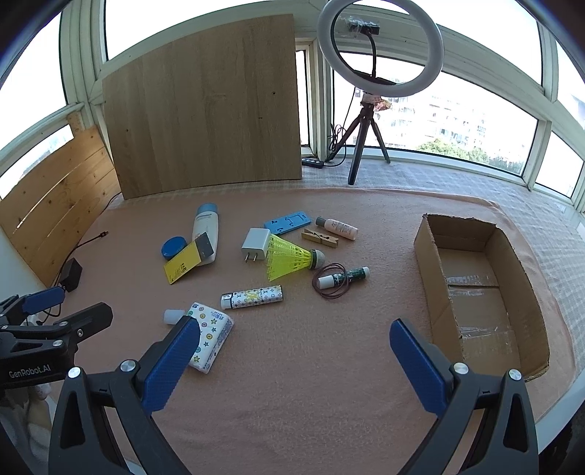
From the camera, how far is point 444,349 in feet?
0.632

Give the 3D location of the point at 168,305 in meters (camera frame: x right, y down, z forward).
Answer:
(-0.185, 0.077, 0.292)

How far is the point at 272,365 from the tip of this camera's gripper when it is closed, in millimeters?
139

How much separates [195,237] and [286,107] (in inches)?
12.91

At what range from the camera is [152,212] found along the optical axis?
47.5 centimetres

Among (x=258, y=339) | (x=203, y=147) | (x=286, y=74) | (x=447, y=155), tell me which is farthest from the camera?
(x=447, y=155)

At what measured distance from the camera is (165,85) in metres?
0.364

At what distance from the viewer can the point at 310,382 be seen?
21.5cm

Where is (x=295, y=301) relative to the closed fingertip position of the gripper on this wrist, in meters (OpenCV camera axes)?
(0.001, 0.026, 0.159)

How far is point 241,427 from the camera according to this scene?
181 mm

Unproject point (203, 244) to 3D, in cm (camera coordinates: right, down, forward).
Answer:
(-14.2, -1.4, 33.7)

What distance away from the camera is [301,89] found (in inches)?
19.38

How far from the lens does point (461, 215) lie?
391 millimetres

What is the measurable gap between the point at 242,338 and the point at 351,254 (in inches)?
7.81

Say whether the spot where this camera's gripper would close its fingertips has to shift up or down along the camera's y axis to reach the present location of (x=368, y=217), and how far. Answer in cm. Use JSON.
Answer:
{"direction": "up", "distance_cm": 10.2}

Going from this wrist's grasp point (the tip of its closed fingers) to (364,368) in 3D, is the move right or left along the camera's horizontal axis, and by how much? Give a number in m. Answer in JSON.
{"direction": "right", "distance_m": 0.078}

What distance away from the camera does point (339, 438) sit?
16.8cm

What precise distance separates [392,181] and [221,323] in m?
0.483

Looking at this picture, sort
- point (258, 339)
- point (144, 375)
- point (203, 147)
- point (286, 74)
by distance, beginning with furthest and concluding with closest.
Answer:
point (203, 147)
point (286, 74)
point (258, 339)
point (144, 375)

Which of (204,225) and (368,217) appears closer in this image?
(204,225)

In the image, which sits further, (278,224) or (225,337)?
(278,224)

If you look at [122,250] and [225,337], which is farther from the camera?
[122,250]

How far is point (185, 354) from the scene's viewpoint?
0.279 ft

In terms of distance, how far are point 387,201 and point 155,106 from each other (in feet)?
1.966

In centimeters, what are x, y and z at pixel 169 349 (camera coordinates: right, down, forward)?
(-4.9, 3.8, 7.5)

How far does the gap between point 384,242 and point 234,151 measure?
1.248 ft

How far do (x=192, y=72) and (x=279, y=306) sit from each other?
1.749 ft
